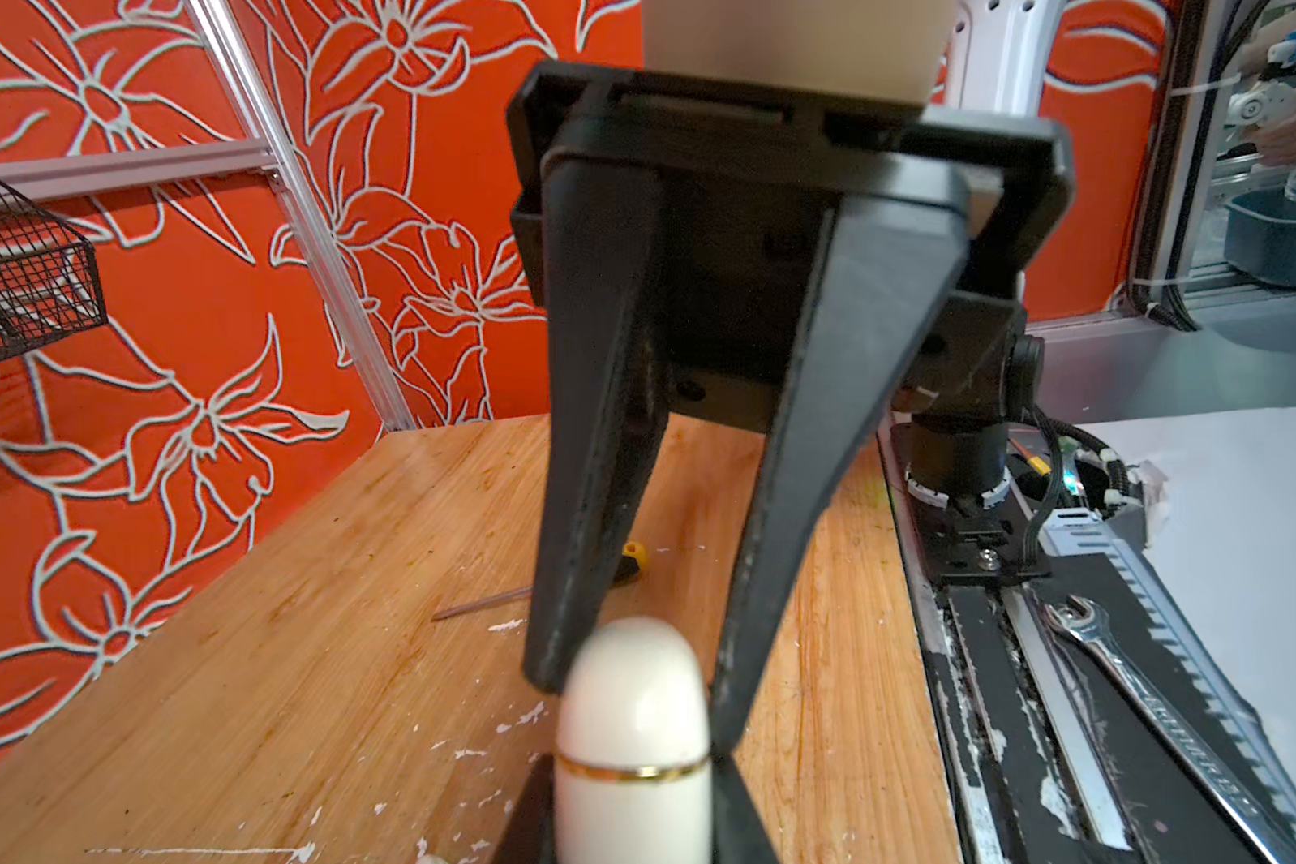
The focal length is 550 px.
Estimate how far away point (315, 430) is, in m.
0.800
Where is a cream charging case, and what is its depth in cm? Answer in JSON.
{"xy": [634, 852], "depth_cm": 6.5}
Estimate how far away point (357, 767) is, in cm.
35.8
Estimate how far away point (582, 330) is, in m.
0.087
